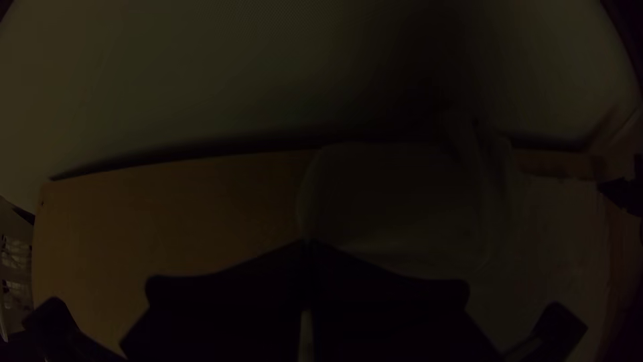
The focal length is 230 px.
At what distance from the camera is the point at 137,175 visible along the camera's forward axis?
146 mm

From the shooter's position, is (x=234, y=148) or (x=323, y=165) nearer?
(x=323, y=165)

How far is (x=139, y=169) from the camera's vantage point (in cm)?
14.8

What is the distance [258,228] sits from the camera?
13.3 cm

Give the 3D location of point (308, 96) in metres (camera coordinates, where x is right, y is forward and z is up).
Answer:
(0.001, 0.140, 0.056)

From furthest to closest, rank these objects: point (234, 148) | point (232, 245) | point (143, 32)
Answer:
point (234, 148), point (232, 245), point (143, 32)

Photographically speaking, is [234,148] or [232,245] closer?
[232,245]

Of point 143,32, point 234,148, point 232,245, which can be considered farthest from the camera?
point 234,148

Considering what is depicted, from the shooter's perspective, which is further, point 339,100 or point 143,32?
point 339,100

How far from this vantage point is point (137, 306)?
109 millimetres

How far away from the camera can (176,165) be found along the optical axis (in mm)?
149

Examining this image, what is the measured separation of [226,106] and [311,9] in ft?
0.27

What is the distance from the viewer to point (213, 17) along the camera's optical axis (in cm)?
8.4

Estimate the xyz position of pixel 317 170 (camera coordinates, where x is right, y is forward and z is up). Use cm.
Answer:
(0.6, 13.2, 0.7)

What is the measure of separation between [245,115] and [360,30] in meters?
0.09

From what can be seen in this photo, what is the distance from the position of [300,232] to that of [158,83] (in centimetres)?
12.2

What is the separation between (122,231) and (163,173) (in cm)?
5.7

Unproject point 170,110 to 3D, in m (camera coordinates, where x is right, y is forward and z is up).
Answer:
(-0.091, 0.130, 0.049)

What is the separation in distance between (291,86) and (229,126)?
55 millimetres

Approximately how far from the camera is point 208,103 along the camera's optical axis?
0.13 m

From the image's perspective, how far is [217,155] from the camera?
16.7 centimetres

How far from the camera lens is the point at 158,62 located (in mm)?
96

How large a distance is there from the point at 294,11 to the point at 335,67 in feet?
0.14
